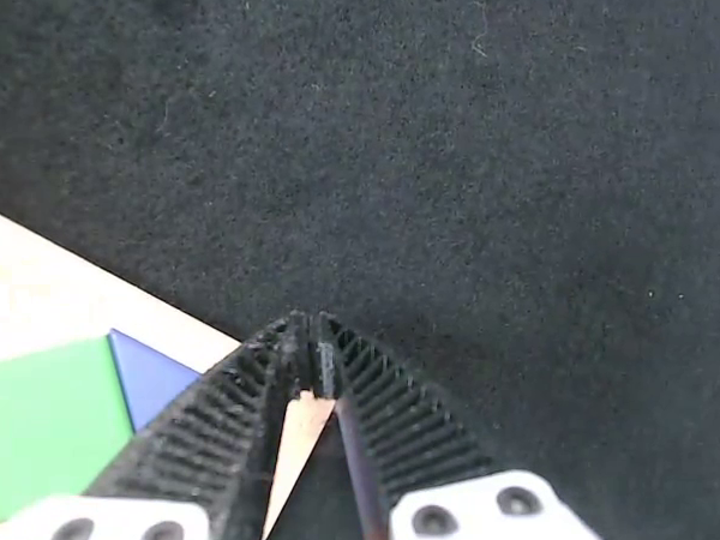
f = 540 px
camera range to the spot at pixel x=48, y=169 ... 140 millimeters.
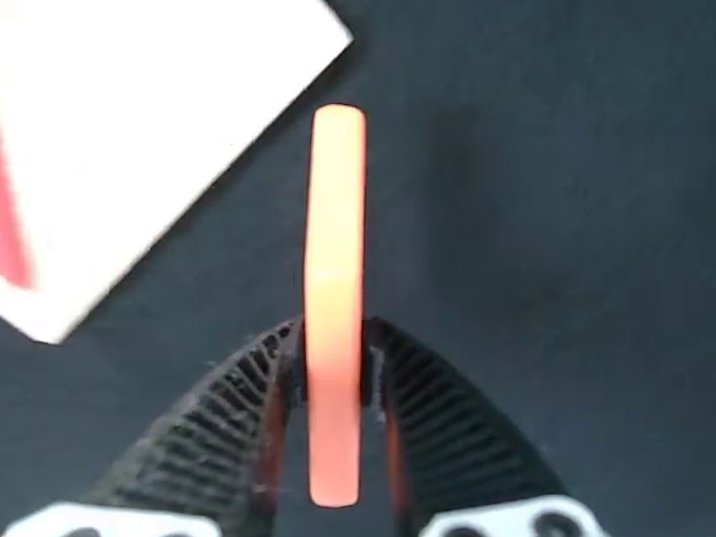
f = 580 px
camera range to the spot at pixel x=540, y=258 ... 164 millimeters.
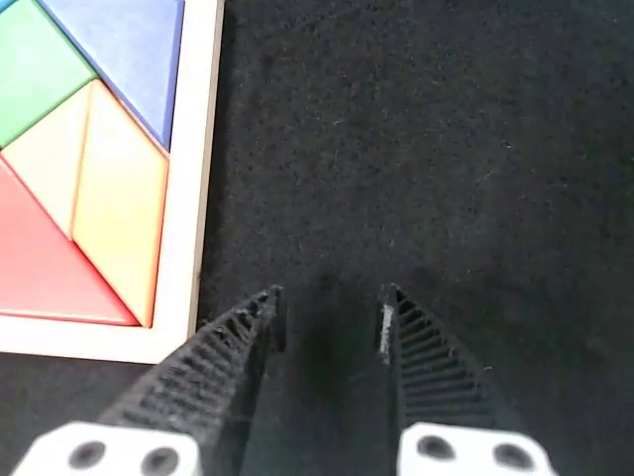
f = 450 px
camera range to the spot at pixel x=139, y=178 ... 148 millimeters.
